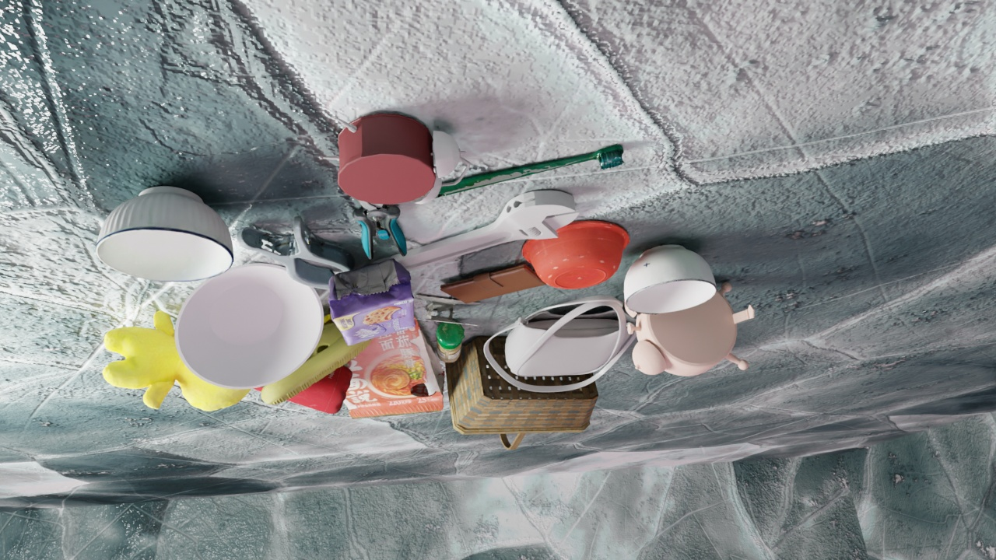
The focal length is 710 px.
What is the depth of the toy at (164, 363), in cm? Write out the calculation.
Edges: (104, 337), (248, 390)
Real span ~ 20.0 cm
Span in the image = sqrt((248 - 104)**2 + (390 - 337)**2) = 153 px
Depth = focal length * real span / span in the image = 710 * 20.0 / 153 = 92.8 cm
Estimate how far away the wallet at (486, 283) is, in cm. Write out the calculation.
Edges: (447, 293), (535, 272)
Real span ~ 12.0 cm
Span in the image = sqrt((535 - 447)**2 + (293 - 272)**2) = 90 px
Depth = focal length * real span / span in the image = 710 * 12.0 / 90 = 94.7 cm
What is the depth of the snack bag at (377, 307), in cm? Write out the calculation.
Edges: (330, 313), (412, 290)
Real span ~ 10.2 cm
Span in the image = sqrt((412 - 330)**2 + (313 - 290)**2) = 85 px
Depth = focal length * real span / span in the image = 710 * 10.2 / 85 = 85.2 cm
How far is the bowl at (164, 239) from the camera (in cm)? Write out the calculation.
Edges: (96, 244), (232, 244)
Real span ~ 12.9 cm
Span in the image = 232 - 96 = 136 px
Depth = focal length * real span / span in the image = 710 * 12.9 / 136 = 67.3 cm
